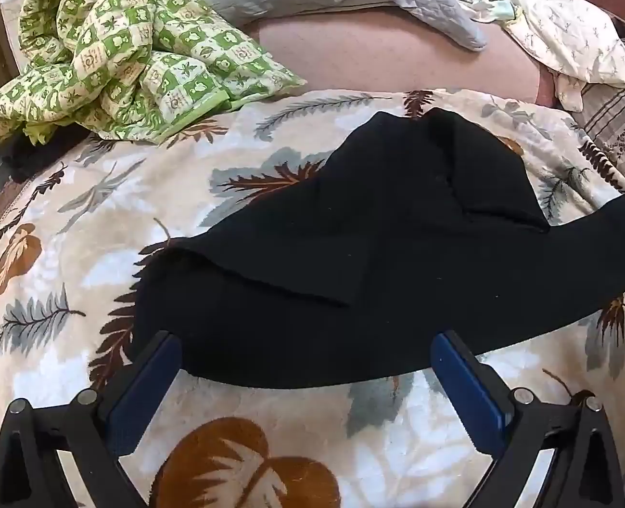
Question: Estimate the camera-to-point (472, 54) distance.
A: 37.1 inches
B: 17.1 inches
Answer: B

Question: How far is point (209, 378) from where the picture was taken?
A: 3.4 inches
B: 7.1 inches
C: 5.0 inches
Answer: B

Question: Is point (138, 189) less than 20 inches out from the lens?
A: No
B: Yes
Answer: B

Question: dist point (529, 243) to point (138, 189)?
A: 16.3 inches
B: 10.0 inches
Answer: A

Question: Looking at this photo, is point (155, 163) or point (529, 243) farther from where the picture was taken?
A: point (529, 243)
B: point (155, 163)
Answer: B

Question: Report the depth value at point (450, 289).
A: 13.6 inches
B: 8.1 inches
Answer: B

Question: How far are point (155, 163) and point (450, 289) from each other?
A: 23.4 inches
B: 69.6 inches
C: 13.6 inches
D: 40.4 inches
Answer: C

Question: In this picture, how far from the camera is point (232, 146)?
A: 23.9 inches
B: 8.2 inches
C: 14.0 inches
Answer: C

